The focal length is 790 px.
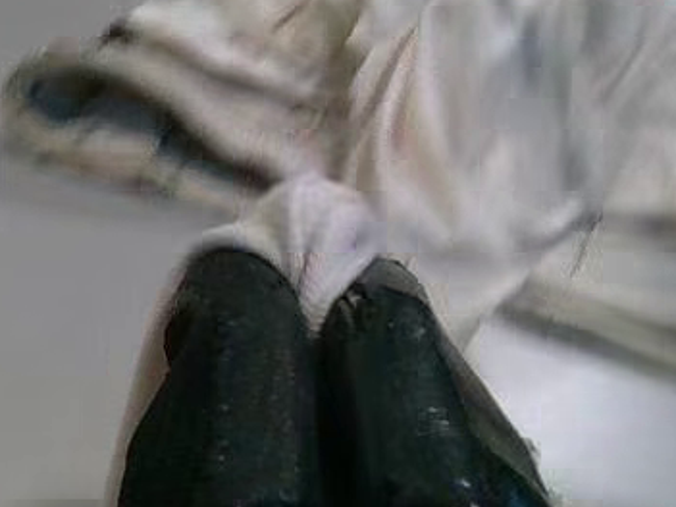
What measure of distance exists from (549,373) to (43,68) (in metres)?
0.259

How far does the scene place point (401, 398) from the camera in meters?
0.066

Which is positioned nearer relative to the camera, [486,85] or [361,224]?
[361,224]

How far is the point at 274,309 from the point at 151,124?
298 mm

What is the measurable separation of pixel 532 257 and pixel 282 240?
242 millimetres

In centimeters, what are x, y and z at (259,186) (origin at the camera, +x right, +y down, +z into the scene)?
(-3.6, -3.0, 34.7)

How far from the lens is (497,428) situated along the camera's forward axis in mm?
69

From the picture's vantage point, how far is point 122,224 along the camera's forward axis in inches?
12.90

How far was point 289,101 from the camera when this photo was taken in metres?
0.348

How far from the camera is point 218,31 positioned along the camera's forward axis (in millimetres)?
347

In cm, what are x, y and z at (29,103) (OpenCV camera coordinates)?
(-15.1, -7.4, 36.7)

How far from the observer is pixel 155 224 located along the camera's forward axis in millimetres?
329

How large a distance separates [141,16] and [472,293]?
19.4cm

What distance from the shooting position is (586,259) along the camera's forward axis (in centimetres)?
31.2

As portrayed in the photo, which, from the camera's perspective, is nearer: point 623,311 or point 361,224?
point 361,224

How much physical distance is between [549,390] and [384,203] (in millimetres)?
87

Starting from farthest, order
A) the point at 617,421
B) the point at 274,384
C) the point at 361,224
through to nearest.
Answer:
1. the point at 617,421
2. the point at 361,224
3. the point at 274,384

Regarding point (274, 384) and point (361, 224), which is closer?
point (274, 384)

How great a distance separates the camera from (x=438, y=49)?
328mm

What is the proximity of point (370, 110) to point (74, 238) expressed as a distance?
0.135 m

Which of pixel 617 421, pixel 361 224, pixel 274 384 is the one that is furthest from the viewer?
pixel 617 421

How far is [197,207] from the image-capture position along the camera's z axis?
342 millimetres

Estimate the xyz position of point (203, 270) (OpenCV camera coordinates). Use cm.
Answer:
(-1.5, 0.2, 8.4)
